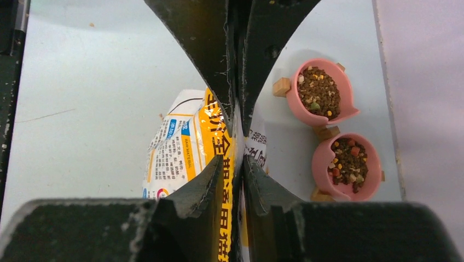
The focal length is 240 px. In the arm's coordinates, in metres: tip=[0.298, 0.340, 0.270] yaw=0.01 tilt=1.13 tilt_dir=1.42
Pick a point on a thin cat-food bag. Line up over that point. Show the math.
Thin cat-food bag: pixel (193, 137)
Spot straight below the gripper: (183, 173)
Error right in the image ≈ -0.017 m (measured parallel to the ground, though from here the point appears right of the landing spot)
Error up in the image ≈ 0.023 m
Image right, in the arm's axes = (cos(yaw), sin(yaw)) = (cos(0.01), sin(0.01)) = (1.000, 0.010)
Image up, in the arm's axes = (-sin(yaw), cos(yaw)) = (-0.010, 1.000)
Move = error right × image right + error up × image up = -0.017 × (1.000, 0.010) + 0.023 × (-0.010, 1.000) = (-0.017, 0.023) m
New position = tip + move = (0.298, 0.340) + (-0.017, 0.023) = (0.281, 0.363) m
Distance to move = √((-0.017)² + 0.023²) = 0.029 m
Already lined up (within 0.02 m)? 0.029 ≥ 0.02, so no
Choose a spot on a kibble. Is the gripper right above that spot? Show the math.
Kibble: pixel (348, 172)
Spot straight below the gripper: (183, 173)
Error right in the image ≈ 0.297 m
Error up in the image ≈ 0.006 m
Image right, in the arm's axes = (cos(yaw), sin(yaw)) = (cos(0.01), sin(0.01)) = (1.000, 0.010)
Image up, in the arm's axes = (-sin(yaw), cos(yaw)) = (-0.010, 1.000)
Move = error right × image right + error up × image up = 0.297 × (1.000, 0.010) + 0.006 × (-0.010, 1.000) = (0.297, 0.009) m
New position = tip + move = (0.298, 0.340) + (0.297, 0.009) = (0.595, 0.349) m
Distance to move = √(0.297² + 0.009²) = 0.297 m
Lined up (within 0.02 m)? 0.297 ≥ 0.02, so no
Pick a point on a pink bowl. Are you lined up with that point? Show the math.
Pink bowl: pixel (313, 120)
Spot straight below the gripper: (183, 173)
Error right in the image ≈ 0.217 m
Error up in the image ≈ 0.096 m
Image right, in the arm's axes = (cos(yaw), sin(yaw)) = (cos(0.01), sin(0.01)) = (1.000, 0.010)
Image up, in the arm's axes = (-sin(yaw), cos(yaw)) = (-0.010, 1.000)
Move = error right × image right + error up × image up = 0.217 × (1.000, 0.010) + 0.096 × (-0.010, 1.000) = (0.216, 0.098) m
New position = tip + move = (0.298, 0.340) + (0.216, 0.098) = (0.514, 0.438) m
Distance to move = √(0.216² + 0.098²) = 0.237 m
Lined up (within 0.02 m)? 0.237 ≥ 0.02, so no
